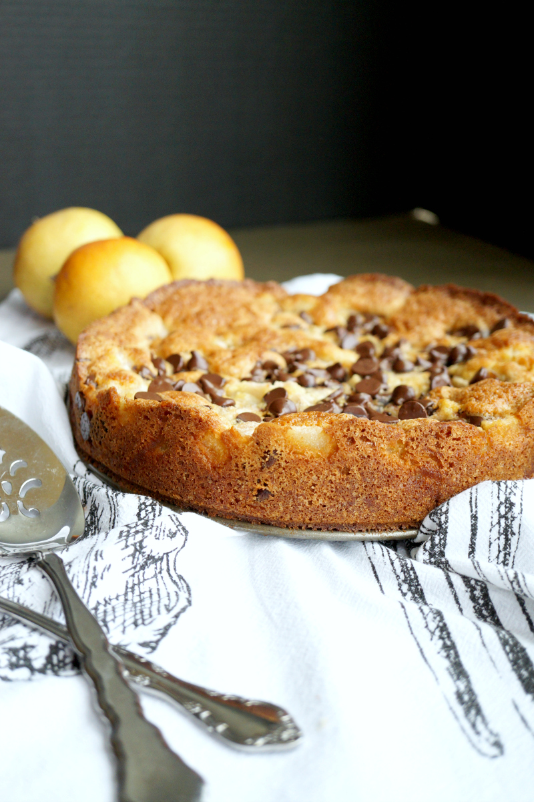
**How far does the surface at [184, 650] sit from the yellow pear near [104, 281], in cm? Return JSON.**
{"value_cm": 27.0}

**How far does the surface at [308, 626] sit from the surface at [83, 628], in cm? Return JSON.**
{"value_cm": 7.8}

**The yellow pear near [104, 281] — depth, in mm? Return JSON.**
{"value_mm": 584}

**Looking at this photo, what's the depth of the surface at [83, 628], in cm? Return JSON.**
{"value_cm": 36.6}

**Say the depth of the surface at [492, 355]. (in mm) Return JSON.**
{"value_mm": 500}

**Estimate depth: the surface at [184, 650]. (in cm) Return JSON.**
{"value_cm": 37.0}

